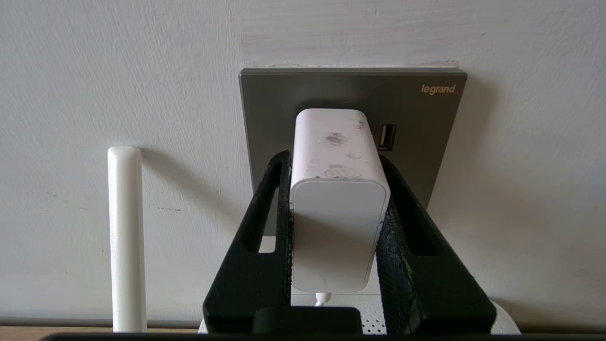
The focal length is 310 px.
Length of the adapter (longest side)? about 74 millimetres
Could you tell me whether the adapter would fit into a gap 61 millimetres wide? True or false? true
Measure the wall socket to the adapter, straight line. about 49 millimetres
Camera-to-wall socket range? about 122 millimetres
